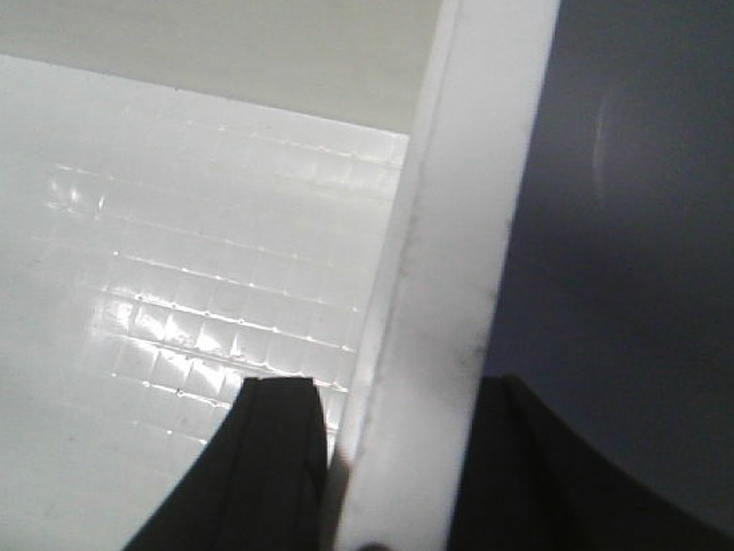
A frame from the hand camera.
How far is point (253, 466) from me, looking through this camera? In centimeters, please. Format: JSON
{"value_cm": 8.8}

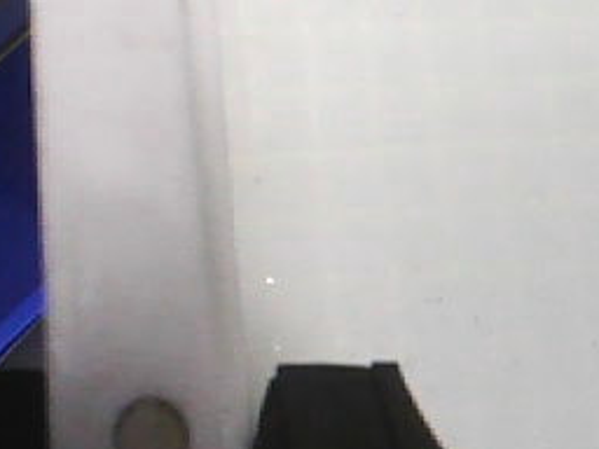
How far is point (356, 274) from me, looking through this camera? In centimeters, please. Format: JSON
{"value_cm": 31.5}

